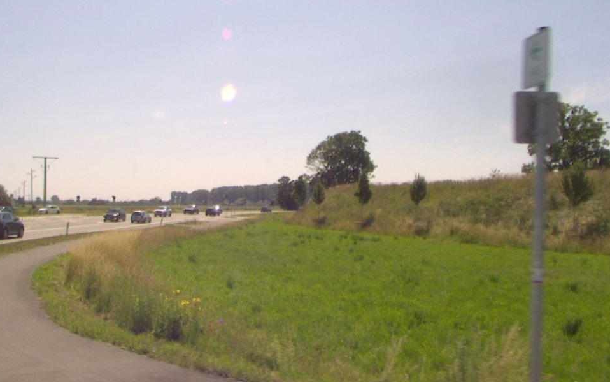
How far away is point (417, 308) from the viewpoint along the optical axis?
1915 cm

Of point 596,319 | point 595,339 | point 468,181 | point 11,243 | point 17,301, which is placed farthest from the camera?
point 468,181

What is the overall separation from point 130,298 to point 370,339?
588cm

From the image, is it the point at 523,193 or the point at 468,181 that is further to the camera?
the point at 468,181

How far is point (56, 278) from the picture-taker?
762 inches

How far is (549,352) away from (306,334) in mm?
5308

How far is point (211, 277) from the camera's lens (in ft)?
81.4

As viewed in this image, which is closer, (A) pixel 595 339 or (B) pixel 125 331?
(B) pixel 125 331

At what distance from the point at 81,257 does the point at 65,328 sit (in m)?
8.73

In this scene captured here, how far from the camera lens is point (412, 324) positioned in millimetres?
16510

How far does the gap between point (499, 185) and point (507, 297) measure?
4228cm

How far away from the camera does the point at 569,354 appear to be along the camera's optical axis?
14.2 m

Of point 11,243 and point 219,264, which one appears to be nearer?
point 219,264

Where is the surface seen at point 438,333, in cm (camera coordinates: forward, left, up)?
(1547, -313, -330)

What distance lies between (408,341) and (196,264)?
17.2 metres

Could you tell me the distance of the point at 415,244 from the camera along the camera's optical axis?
171ft

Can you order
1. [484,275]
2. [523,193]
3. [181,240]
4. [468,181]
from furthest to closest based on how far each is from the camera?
[468,181] > [523,193] > [181,240] > [484,275]

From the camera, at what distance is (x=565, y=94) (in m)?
3.97

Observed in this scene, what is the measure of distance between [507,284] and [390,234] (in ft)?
126

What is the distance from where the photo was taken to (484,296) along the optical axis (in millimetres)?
22906

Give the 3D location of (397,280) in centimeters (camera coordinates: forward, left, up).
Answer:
(2665, -374, -361)

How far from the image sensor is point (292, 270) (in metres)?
28.0

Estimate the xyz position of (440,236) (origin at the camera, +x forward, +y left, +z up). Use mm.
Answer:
(56758, -11656, -3884)
